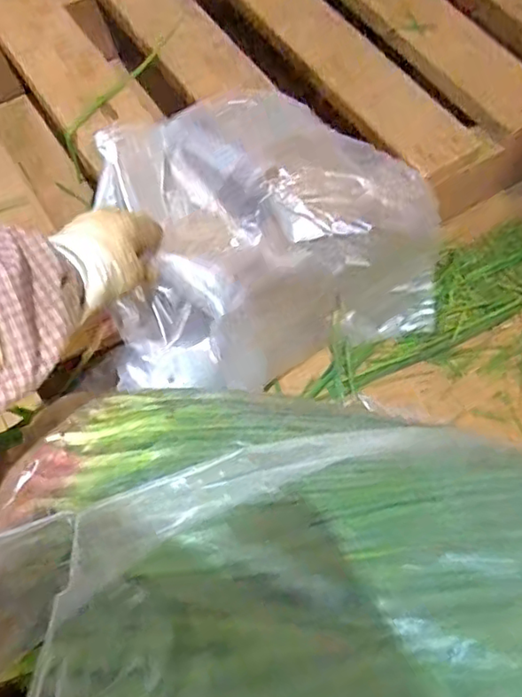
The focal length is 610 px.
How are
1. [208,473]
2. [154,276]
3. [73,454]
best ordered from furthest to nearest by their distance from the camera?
[154,276], [73,454], [208,473]

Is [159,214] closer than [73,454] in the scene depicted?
No

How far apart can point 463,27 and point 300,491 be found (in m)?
0.629

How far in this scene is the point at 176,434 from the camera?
381mm

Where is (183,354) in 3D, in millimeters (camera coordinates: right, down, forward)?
(-67, 5, 518)

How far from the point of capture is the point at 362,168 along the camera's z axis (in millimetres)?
597

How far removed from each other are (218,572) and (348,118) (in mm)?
603

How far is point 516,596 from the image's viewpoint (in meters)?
0.283

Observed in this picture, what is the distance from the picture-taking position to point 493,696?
0.832ft

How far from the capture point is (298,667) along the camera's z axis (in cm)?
26.1

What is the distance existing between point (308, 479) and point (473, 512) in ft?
0.276

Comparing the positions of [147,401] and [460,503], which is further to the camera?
[147,401]

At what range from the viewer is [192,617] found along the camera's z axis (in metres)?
0.276

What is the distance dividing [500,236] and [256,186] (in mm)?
339

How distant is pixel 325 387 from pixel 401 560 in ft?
1.208

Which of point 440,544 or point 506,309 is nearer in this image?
point 440,544

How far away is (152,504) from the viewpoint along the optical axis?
317mm

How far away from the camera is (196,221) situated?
1.931 ft

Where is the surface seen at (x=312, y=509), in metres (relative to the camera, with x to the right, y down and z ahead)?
(0.026, 0.082, 0.311)

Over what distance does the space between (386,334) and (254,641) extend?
460 millimetres

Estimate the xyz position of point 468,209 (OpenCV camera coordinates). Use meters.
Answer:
(0.253, -0.169, 0.766)

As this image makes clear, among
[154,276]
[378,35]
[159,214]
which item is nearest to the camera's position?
[154,276]

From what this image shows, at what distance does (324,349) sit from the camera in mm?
665
